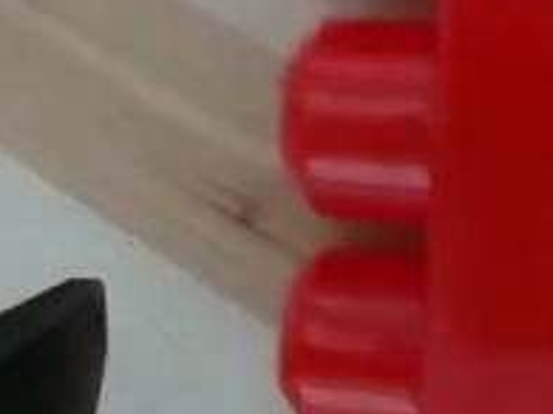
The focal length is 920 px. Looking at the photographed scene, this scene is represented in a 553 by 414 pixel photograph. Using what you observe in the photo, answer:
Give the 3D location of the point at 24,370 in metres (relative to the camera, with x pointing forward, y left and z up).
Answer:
(0.089, 0.023, -0.015)

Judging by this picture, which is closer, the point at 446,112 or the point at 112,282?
the point at 446,112

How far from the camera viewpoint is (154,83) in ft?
0.474

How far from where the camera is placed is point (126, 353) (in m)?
0.159

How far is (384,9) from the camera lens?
13.3 cm

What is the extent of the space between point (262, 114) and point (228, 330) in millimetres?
36

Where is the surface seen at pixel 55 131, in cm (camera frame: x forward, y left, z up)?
(15.0, 3.5, 1.2)

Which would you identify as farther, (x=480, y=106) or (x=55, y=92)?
(x=55, y=92)

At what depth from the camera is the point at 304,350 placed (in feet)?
0.395

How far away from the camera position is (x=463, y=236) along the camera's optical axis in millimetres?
108

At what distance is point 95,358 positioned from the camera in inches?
4.23

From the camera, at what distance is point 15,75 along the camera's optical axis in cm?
14.9

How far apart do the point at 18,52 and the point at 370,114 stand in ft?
0.212

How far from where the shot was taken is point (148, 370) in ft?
0.520

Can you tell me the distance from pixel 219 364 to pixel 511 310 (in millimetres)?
61

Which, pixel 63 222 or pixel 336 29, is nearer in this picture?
pixel 336 29

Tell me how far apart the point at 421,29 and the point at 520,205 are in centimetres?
2.6

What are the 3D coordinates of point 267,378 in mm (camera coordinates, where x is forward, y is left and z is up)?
(154, 1, -28)

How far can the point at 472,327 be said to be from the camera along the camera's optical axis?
11.1 cm
